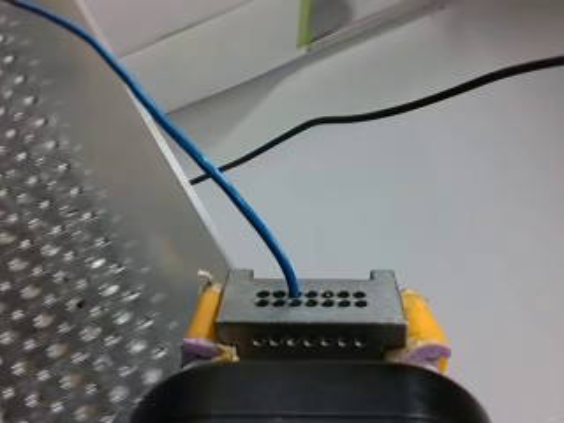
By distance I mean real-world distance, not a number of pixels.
distance from the point at x=409, y=50 to the point at x=527, y=62? A straight line from the point at x=409, y=50 to the point at x=527, y=62 would be 0.30 m long.
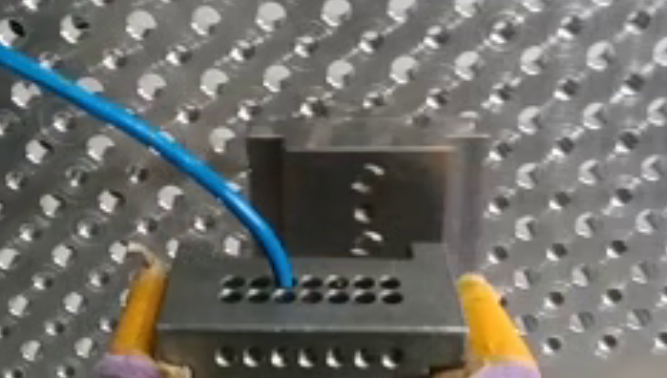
distance from the grey connector block near x=310, y=310 to the point at x=158, y=216? A straight line from the grey connector block near x=310, y=310 to the point at x=158, y=216 would be 0.18 m long.
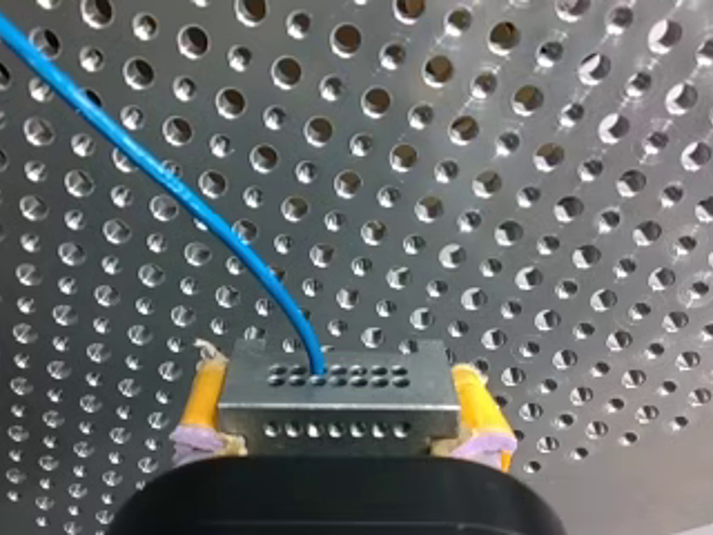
distance from the point at x=395, y=101 to the perforated counter near x=580, y=224? A straight line from the point at x=395, y=101 to the perforated counter near x=580, y=224 would be 0.08 m long.
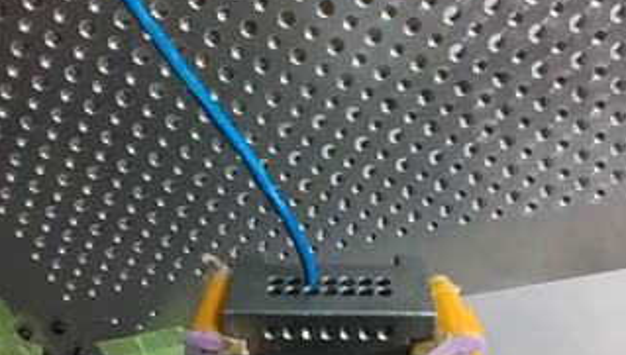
distance from the connector near x=326, y=320 to the point at x=401, y=230? A straight line from the connector near x=326, y=320 to the point at x=401, y=230 would be 0.28 m long.
